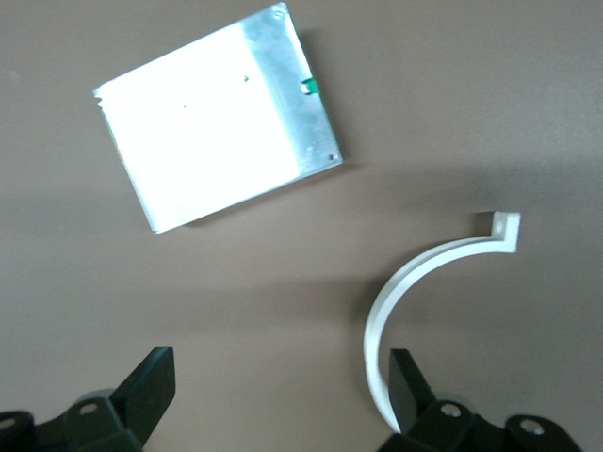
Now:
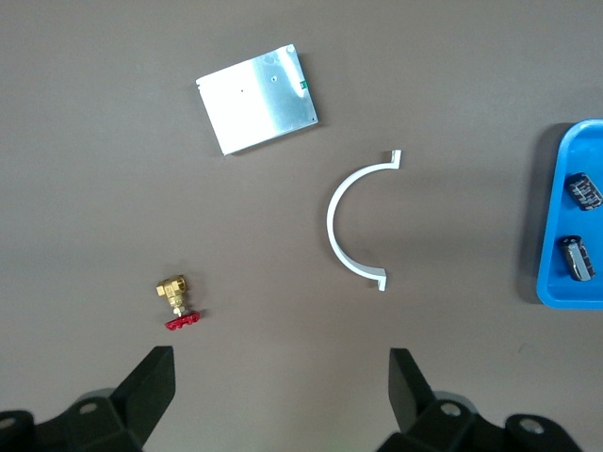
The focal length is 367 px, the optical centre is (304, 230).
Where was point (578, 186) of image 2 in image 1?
out of view
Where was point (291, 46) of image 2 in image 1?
[281, 9]
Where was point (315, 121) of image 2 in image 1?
[335, 160]
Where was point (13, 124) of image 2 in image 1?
out of view
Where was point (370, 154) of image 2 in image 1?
[451, 220]
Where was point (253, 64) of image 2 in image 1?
[205, 49]
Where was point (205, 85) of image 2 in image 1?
[113, 98]
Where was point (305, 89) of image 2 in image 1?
[314, 97]
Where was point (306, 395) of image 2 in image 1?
out of view
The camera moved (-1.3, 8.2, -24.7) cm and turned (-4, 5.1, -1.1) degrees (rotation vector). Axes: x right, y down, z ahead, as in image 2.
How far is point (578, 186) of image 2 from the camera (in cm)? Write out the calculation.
In image 1: out of view, so can't triangulate
Estimated depth ≈ 48.3 cm
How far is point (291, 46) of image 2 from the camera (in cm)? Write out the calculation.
In image 1: (281, 9)
Lens distortion: small
Corrected for the turn = (281, 9) rotated by (4, -5.1, 1.1) degrees = (251, -31)
Disparity in y = -31 - 46 = -77 px
Pixels from centre = -31 - 230 = -261 px
Depth = (focal length × move down - pixels from centre × move ahead) / disparity = (367 × 8.2 - (-261) × (-24.7)) / (-77) = (3009.4 - 6446.7) / (-77) = -3437.3 / (-77) = 44.6 cm
